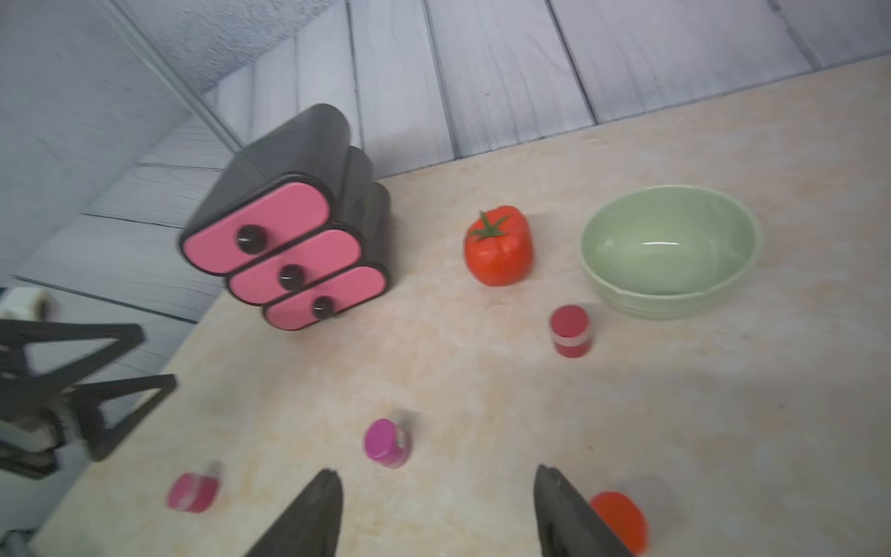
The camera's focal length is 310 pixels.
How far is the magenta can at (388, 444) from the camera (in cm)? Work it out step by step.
Actual span ≈ 4.1 cm
Edges: (367, 431), (408, 456)
Apparent span = √((408 − 367)² + (456 − 431)²) = 48 px
Distance = focal length × actual span ÷ apparent span = 310 × 4.1 ÷ 48 = 26.5 cm
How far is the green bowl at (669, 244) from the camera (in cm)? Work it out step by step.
Actual span ≈ 10.9 cm
Edges: (671, 184), (671, 318)
Apparent span = 318 − 184 = 134 px
Distance = focal length × actual span ÷ apparent span = 310 × 10.9 ÷ 134 = 25.2 cm
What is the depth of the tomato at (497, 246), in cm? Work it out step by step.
Actual span ≈ 7.5 cm
Edges: (490, 211), (505, 285)
Apparent span = √((505 − 490)² + (285 − 211)²) = 76 px
Distance = focal length × actual span ÷ apparent span = 310 × 7.5 ÷ 76 = 30.6 cm
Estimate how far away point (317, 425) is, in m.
0.346
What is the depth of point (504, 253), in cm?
30.8
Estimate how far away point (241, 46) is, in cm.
56.6
